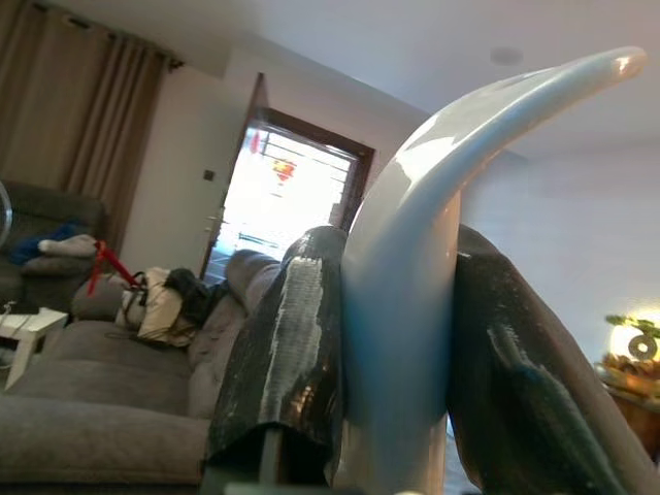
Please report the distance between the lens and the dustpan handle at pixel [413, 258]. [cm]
6.6 cm
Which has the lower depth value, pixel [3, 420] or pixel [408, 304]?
pixel [408, 304]
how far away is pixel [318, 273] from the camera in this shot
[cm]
7.2 cm
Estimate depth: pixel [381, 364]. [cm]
7.1 cm
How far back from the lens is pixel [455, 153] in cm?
6.4 cm
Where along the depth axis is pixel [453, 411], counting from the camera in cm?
7.2 cm
